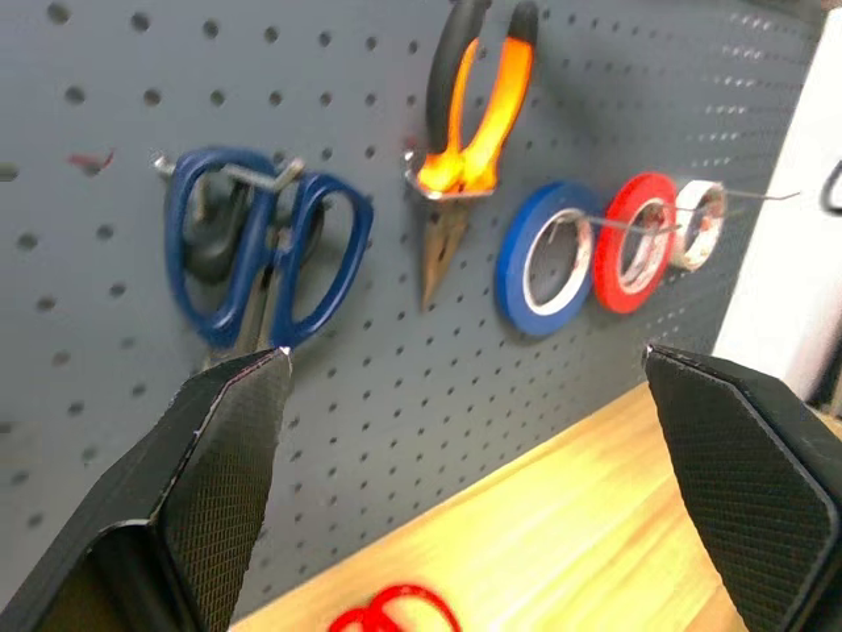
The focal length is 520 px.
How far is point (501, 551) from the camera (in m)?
0.38
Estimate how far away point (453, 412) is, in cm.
38.6
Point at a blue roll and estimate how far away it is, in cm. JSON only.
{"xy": [562, 200], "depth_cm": 35.1}
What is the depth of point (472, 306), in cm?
35.1
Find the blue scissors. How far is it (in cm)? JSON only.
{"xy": [220, 325], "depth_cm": 20.2}
